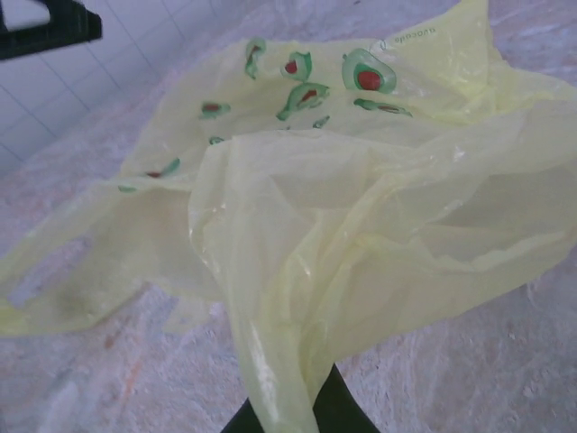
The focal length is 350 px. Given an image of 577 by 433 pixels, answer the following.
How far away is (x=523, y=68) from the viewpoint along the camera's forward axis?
12.67 inches

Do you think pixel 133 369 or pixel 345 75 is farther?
pixel 345 75

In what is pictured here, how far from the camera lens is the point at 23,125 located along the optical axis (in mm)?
554

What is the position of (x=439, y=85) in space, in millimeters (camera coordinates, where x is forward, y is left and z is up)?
(280, -118, 105)

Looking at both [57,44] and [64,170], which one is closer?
[57,44]

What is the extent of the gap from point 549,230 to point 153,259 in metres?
0.30

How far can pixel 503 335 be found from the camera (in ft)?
0.66

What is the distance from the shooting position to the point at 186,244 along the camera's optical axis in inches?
12.43

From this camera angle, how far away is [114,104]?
543 mm

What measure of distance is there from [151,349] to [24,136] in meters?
0.49

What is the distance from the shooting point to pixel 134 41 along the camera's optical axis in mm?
612

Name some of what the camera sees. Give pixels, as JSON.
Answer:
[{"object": "plastic bag", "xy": [297, 271]}]

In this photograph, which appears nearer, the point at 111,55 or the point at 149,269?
the point at 149,269

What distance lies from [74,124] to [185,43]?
8.82 inches

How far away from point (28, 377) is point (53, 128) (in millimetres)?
445

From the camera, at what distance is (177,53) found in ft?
1.92

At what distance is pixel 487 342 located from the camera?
20.3 centimetres

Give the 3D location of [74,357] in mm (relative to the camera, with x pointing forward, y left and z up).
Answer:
(285, 178, -115)
